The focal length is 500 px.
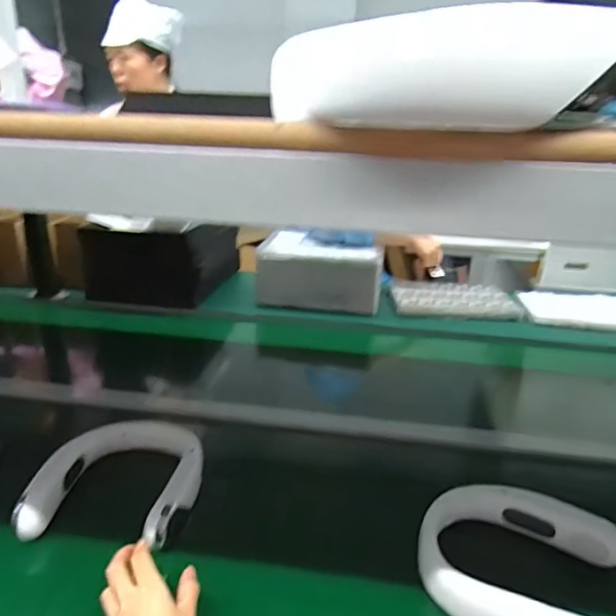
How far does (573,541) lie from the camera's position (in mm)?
566

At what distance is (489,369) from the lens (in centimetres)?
177.4

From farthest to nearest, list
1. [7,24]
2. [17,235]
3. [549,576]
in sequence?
[17,235] → [7,24] → [549,576]

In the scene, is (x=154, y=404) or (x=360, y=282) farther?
(x=154, y=404)

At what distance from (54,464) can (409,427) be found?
1394mm

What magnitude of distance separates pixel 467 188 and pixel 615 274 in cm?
54.3

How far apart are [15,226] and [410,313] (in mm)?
1065

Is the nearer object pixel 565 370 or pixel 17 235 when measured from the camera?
pixel 17 235

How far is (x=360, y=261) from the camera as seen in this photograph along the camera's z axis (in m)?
1.25

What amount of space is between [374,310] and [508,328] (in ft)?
1.14

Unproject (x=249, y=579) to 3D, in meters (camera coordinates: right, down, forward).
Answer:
(-0.061, 0.282, 0.519)

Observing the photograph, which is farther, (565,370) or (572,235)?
(565,370)

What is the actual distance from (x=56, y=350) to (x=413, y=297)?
1011mm

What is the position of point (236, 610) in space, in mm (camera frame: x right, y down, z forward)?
(-70, 297, 490)

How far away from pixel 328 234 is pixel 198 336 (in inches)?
18.59

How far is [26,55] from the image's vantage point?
65.80 inches

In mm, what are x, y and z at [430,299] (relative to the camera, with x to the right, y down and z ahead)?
(328, -22, 1334)

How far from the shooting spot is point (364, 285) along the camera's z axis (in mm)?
1265

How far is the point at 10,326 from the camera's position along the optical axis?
1.42 meters

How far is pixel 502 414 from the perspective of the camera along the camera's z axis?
1.78 m

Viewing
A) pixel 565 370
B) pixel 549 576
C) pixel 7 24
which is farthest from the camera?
pixel 565 370

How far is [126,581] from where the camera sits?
457 millimetres

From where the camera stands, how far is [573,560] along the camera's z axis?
0.56 m
